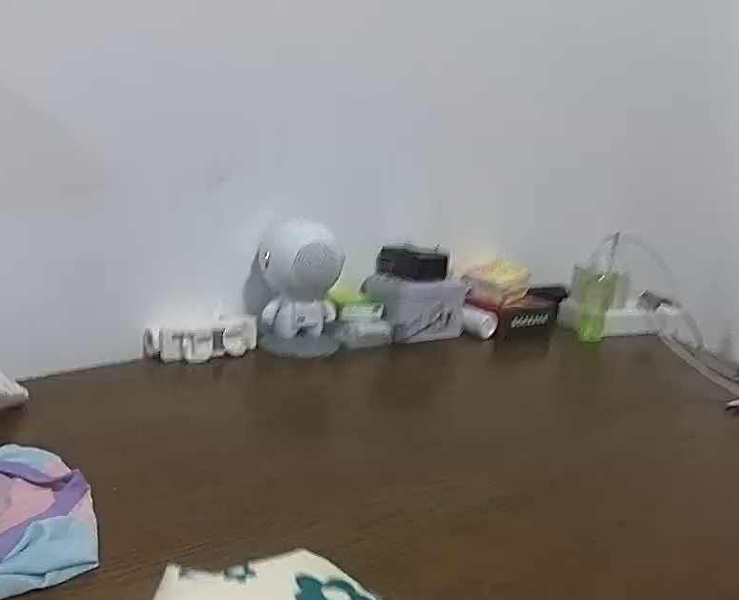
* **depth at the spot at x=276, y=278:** 27.9 in.
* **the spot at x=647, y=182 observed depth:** 45.5 in.
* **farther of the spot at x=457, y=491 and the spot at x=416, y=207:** The spot at x=416, y=207.
